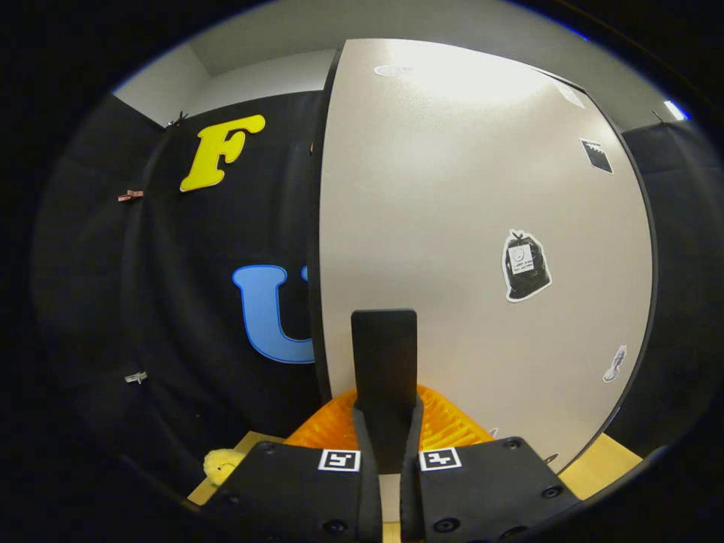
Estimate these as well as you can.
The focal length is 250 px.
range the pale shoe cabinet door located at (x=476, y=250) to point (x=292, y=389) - 65.8 cm.
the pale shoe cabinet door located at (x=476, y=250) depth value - 16.2 cm.
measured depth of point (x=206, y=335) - 59.5 cm.
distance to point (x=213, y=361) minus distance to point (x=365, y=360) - 46.9 cm.
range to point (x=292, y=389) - 60.5 cm.
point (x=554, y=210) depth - 15.7 cm.
